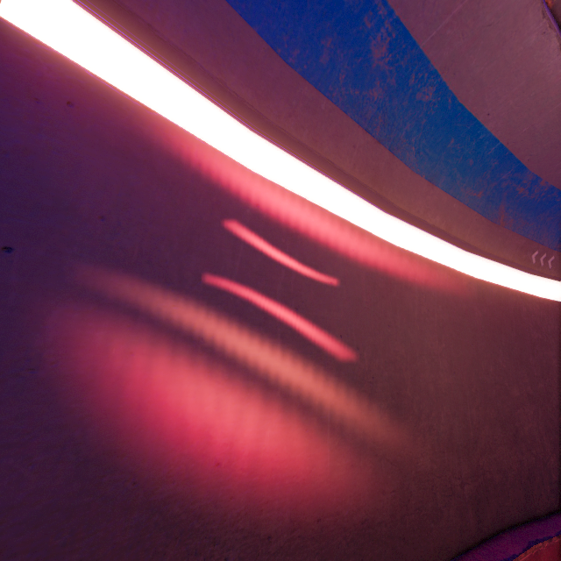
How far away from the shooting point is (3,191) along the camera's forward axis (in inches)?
91.8

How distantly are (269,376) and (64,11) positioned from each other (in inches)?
191

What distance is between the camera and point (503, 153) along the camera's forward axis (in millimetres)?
7059

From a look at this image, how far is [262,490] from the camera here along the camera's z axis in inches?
139

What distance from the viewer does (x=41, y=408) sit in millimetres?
2291

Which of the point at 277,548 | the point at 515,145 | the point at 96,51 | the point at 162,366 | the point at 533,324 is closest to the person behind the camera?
the point at 162,366

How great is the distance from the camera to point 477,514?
627cm

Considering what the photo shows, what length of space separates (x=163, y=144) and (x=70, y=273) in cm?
182

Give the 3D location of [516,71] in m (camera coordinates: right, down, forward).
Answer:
(4.67, -4.13, 5.54)

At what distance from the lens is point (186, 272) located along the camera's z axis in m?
3.33

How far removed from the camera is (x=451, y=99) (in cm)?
576

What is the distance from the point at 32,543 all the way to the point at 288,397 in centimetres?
277

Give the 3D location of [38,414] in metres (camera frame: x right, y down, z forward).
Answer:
(-1.96, 1.08, 2.27)

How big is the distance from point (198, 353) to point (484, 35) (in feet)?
23.3

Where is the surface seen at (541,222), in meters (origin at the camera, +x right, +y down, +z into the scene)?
(8.43, -1.88, 9.06)

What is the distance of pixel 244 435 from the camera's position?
11.5 ft

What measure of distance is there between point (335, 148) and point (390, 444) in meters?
5.55

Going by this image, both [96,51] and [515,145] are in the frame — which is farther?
[515,145]

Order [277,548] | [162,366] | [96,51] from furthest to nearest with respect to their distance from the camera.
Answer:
[277,548] → [96,51] → [162,366]

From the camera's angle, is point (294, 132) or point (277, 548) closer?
point (277, 548)

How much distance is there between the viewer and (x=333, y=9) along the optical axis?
4.20 metres

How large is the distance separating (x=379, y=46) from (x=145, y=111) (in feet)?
13.4

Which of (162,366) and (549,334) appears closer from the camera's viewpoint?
(162,366)
